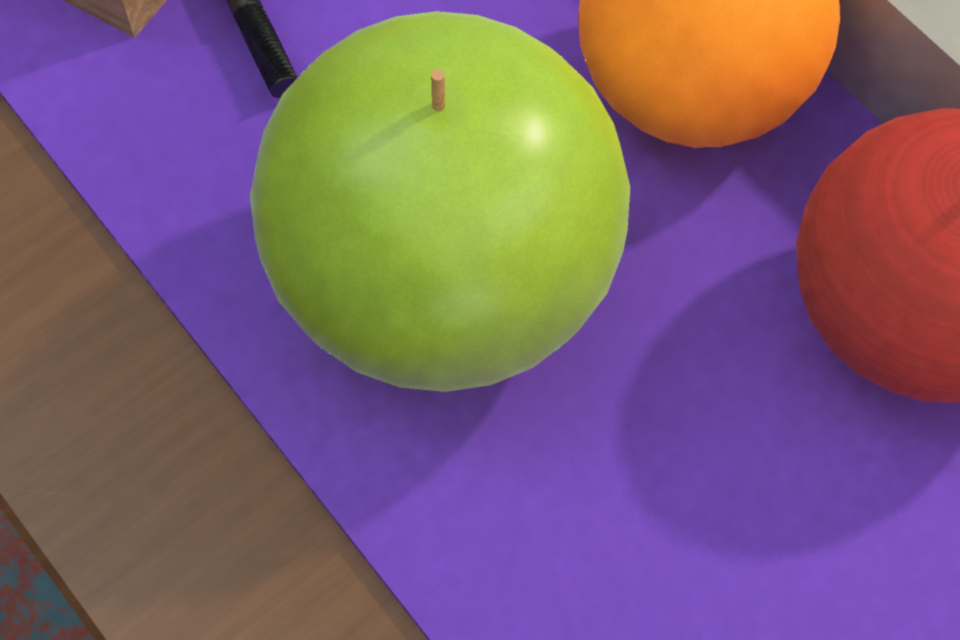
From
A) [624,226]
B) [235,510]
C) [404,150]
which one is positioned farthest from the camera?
[235,510]

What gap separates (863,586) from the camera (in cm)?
32.2

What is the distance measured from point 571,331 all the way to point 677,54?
0.067 meters

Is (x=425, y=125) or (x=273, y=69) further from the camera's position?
(x=273, y=69)

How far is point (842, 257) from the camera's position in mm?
308

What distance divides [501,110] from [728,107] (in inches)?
2.70

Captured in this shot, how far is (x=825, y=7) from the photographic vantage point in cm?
33.4

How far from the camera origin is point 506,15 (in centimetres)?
38.6

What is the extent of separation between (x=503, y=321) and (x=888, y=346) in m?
0.080

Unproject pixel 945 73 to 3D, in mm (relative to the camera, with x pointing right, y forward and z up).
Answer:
(105, 342, 56)

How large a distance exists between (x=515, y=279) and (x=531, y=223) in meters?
0.011

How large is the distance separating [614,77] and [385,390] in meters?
0.087

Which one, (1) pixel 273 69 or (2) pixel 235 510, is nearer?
(2) pixel 235 510

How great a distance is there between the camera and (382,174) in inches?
11.16

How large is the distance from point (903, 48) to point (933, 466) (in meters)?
0.096

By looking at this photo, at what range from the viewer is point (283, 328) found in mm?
347

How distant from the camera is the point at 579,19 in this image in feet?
1.158

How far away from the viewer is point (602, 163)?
29.8cm

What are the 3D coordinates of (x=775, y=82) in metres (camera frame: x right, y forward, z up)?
(0.065, 0.332, 0.052)

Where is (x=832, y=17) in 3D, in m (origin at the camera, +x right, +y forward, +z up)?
(0.078, 0.337, 0.067)

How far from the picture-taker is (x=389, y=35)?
0.301 meters

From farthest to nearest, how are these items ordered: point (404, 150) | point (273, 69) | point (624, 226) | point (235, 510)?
point (273, 69) > point (235, 510) > point (624, 226) > point (404, 150)
